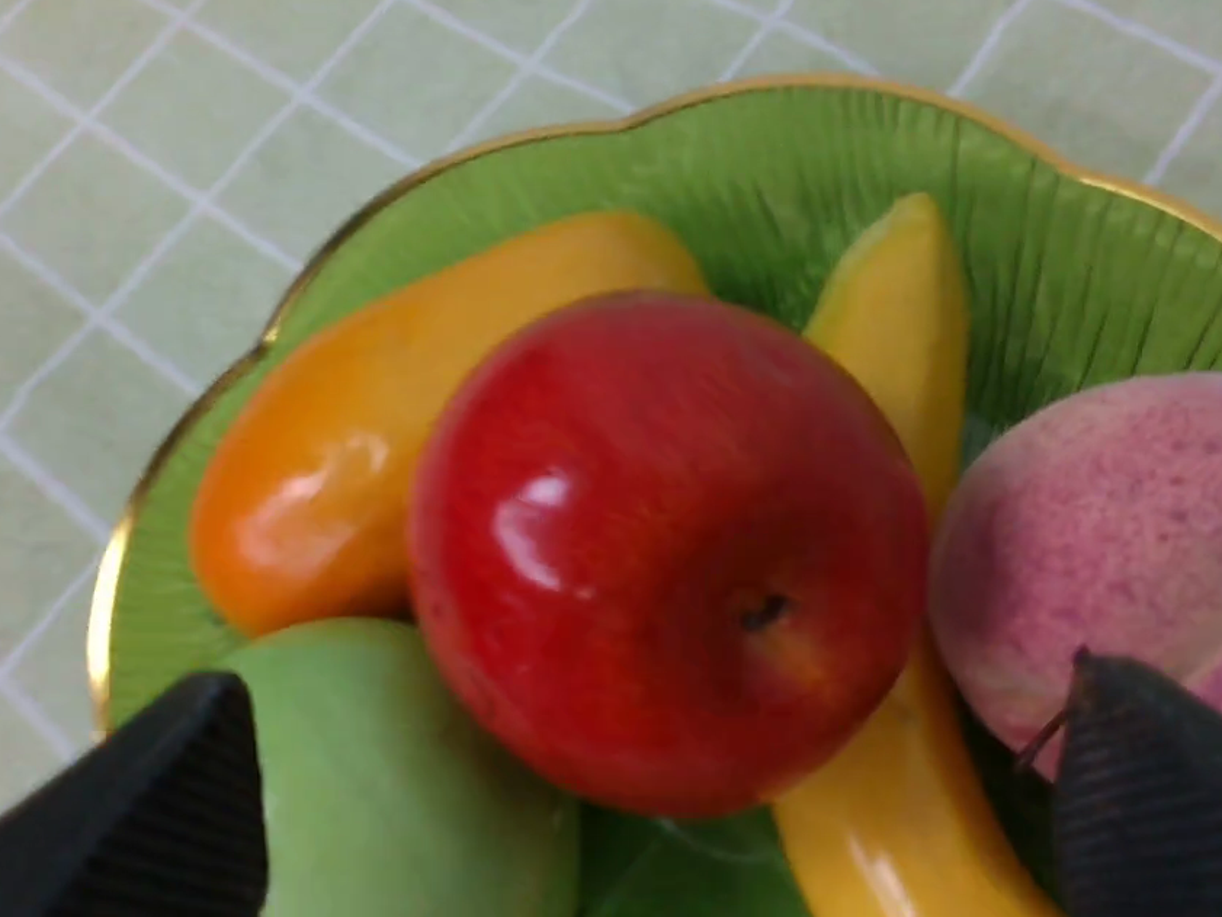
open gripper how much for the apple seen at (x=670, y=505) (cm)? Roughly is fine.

~8 cm

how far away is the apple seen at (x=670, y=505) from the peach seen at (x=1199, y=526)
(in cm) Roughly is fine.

~8 cm

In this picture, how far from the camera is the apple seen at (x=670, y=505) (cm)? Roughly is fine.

~18 cm

